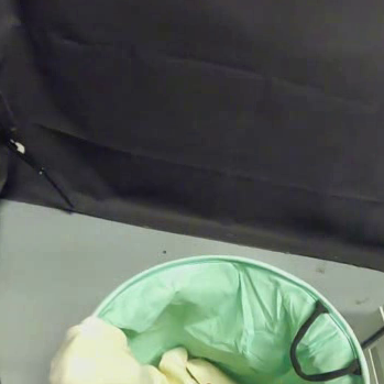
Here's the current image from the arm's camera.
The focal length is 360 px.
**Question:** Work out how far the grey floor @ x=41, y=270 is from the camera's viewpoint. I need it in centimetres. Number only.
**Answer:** 86.5

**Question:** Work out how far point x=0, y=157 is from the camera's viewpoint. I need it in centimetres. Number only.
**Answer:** 88.8

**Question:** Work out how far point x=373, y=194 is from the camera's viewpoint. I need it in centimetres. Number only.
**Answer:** 96.6

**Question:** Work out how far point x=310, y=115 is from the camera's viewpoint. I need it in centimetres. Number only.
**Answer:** 82.1

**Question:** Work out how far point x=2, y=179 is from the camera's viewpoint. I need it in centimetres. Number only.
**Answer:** 91.9

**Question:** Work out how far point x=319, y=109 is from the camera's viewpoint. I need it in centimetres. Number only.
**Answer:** 80.7

